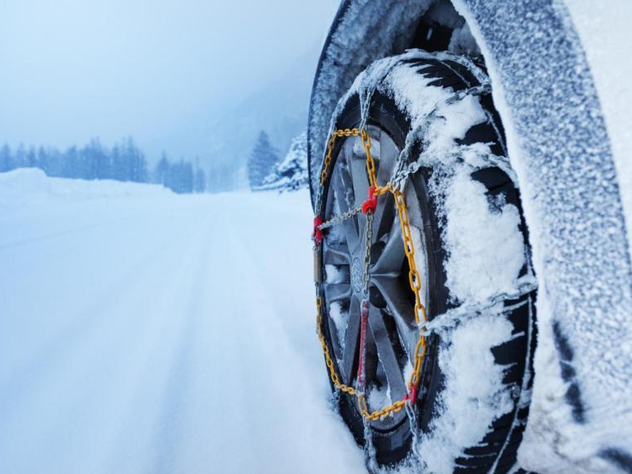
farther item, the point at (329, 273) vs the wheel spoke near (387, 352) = the point at (329, 273)
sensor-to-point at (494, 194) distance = 15.7 inches
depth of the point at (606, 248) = 12.2 inches
